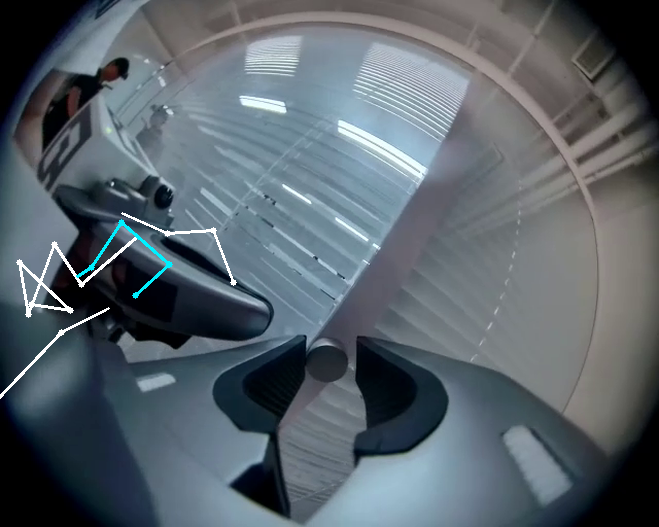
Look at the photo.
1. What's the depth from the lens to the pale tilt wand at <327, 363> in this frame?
0.093 m
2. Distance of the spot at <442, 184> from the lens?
0.129 m
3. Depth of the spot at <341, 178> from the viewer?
0.163 m
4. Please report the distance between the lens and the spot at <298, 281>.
0.152 m
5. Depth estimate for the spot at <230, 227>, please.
0.160 m
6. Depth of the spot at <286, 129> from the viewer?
0.174 m
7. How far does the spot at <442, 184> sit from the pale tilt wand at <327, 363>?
0.189 m
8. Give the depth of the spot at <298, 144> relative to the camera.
0.171 m
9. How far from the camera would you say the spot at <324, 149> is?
0.169 m
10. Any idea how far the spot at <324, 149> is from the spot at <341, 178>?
0.049 m
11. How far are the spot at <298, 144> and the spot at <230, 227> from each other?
0.135 m
